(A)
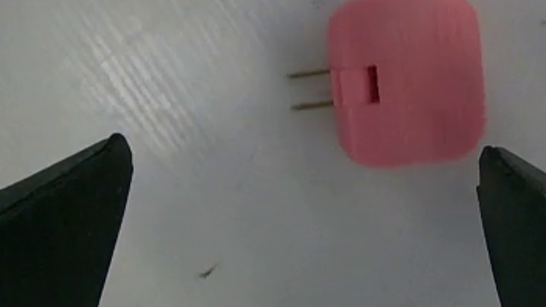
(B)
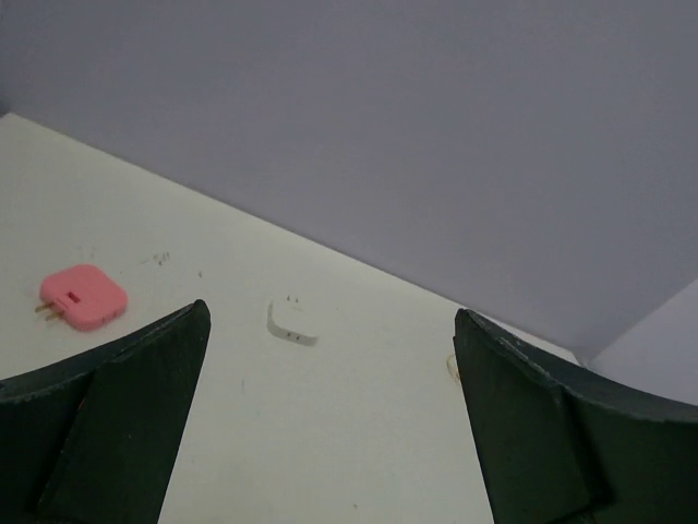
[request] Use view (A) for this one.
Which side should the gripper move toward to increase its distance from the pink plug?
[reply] Left.
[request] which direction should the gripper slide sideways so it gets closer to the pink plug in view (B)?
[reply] Left.
